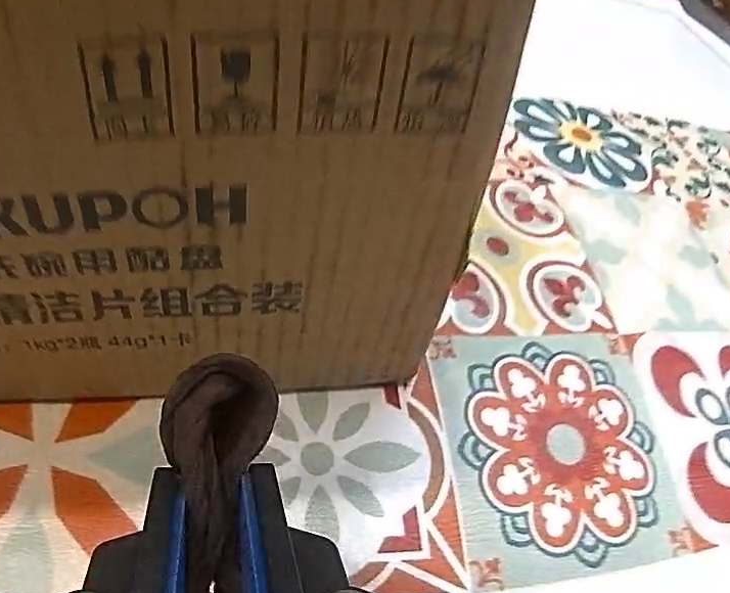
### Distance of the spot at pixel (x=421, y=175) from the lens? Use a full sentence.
The spot at pixel (x=421, y=175) appears at a camera distance of 149 mm.

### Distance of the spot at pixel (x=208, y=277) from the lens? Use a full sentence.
The spot at pixel (x=208, y=277) appears at a camera distance of 161 mm.

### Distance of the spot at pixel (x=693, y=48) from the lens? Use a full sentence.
The spot at pixel (x=693, y=48) appears at a camera distance of 558 mm.

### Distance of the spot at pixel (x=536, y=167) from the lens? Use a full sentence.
The spot at pixel (x=536, y=167) appears at a camera distance of 340 mm.

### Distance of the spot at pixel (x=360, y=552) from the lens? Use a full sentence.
The spot at pixel (x=360, y=552) appears at a camera distance of 184 mm.

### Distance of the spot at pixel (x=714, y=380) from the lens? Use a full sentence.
The spot at pixel (x=714, y=380) appears at a camera distance of 256 mm.

